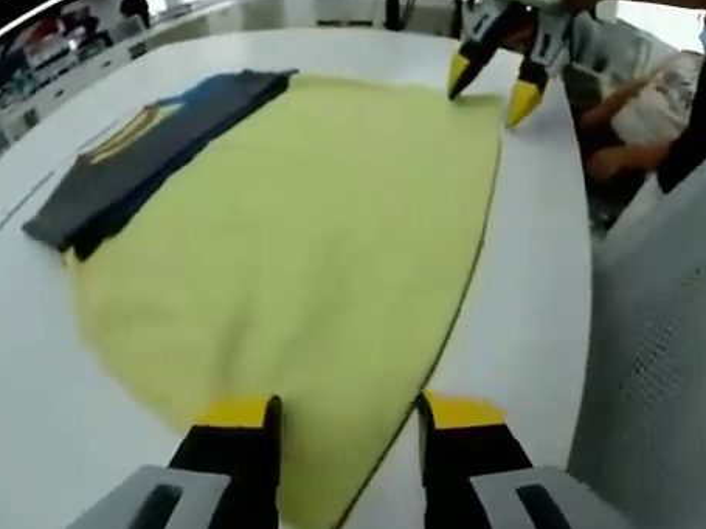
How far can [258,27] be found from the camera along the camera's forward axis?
3036mm

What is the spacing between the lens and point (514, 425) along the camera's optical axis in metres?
0.11

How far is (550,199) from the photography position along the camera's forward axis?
7.57 inches

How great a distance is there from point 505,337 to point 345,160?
0.15m

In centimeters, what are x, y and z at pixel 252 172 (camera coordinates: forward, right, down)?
(22.0, -7.1, -6.5)

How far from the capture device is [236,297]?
15.1 cm

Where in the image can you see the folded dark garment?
(148, 149)

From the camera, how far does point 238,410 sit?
9.2 cm

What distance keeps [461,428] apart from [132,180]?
28.4 centimetres

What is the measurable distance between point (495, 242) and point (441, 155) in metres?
0.09

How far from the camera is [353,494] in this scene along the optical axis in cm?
9.5

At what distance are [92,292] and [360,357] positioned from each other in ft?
0.53

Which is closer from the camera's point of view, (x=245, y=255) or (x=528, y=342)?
(x=528, y=342)

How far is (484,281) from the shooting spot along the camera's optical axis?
0.15m

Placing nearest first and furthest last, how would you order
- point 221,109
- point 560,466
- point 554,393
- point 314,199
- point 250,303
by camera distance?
point 560,466, point 554,393, point 250,303, point 314,199, point 221,109

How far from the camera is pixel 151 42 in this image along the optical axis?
192.0 cm

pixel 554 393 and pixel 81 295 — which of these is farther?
pixel 81 295

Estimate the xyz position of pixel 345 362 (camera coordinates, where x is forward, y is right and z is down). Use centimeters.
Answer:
(12.9, -0.3, 3.9)

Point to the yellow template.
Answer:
(303, 250)
